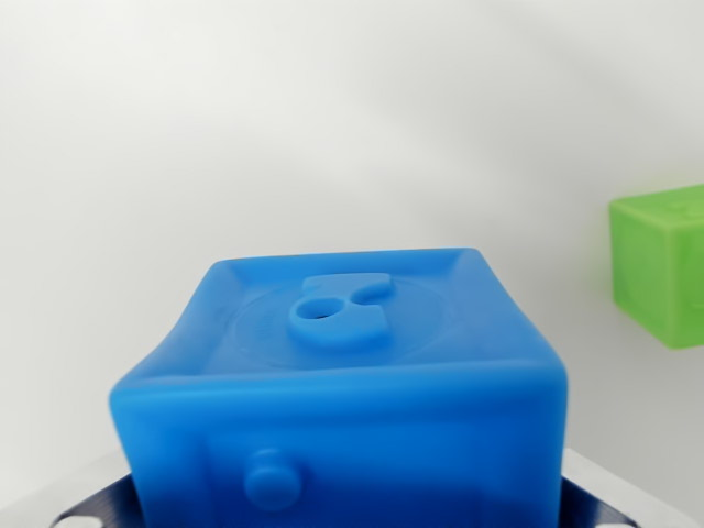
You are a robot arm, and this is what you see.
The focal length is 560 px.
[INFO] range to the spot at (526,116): 25 centimeters.
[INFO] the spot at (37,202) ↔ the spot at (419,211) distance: 18 centimeters.
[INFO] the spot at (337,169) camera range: 26 centimeters.
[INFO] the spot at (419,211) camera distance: 26 centimeters.
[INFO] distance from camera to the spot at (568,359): 28 centimeters.
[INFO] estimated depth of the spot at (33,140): 25 centimeters.
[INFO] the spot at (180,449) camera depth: 8 centimeters.
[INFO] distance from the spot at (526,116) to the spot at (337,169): 9 centimeters.
